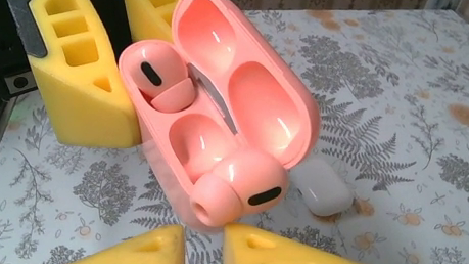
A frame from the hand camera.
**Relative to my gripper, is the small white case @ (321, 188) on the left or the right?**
My answer: right.

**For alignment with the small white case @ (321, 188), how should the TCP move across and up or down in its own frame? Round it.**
Shift 11 centimeters right and 17 centimeters down.

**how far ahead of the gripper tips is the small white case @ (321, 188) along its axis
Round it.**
23 centimeters along the approach axis.

